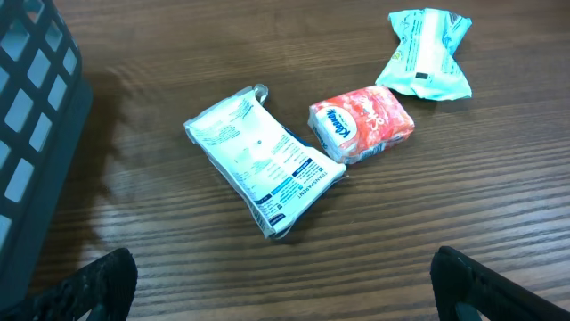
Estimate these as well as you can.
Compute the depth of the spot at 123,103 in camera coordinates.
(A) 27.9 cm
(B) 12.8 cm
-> (A) 27.9 cm
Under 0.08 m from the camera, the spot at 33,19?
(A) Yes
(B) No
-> (B) No
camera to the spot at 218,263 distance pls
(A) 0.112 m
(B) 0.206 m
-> (B) 0.206 m
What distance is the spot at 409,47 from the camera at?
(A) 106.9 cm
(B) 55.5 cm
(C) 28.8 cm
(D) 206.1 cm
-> (C) 28.8 cm
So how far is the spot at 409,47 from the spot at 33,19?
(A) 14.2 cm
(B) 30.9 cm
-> (B) 30.9 cm
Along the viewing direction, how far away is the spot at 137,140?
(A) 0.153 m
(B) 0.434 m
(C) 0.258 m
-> (C) 0.258 m
